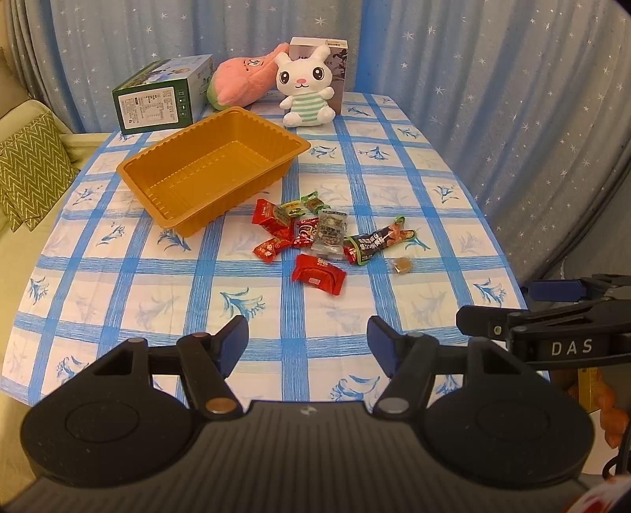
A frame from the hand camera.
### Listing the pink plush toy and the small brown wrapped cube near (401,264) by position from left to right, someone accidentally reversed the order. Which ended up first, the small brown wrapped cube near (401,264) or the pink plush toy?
The small brown wrapped cube

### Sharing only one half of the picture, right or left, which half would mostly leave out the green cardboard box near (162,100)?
Right

